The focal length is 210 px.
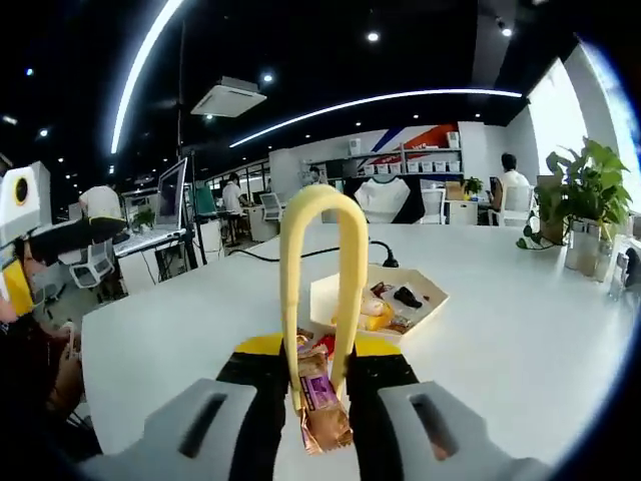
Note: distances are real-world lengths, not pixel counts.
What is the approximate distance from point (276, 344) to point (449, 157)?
512.4 centimetres

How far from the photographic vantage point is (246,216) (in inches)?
178.77

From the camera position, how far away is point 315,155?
18.383 feet

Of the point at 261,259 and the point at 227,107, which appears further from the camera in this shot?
the point at 227,107

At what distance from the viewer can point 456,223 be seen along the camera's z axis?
2.240 m

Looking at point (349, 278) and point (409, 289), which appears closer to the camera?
point (349, 278)

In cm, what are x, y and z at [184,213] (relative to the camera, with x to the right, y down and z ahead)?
(-53.9, -10.3, 72.6)

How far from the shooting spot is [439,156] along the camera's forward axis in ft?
13.016

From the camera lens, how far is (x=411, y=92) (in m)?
2.552

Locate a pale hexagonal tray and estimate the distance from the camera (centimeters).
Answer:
(323,303), 32.1 centimeters

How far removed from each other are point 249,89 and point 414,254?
10.267 feet

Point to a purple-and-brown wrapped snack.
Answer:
(318, 399)

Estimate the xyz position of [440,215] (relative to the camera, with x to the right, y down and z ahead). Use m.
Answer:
(1.325, -0.255, 2.015)

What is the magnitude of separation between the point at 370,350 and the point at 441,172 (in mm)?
4876

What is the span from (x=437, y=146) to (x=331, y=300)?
509.1 cm

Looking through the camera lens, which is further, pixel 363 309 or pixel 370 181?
pixel 370 181

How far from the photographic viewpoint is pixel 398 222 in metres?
1.038

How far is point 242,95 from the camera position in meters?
2.395

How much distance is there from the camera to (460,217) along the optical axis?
2.197 m
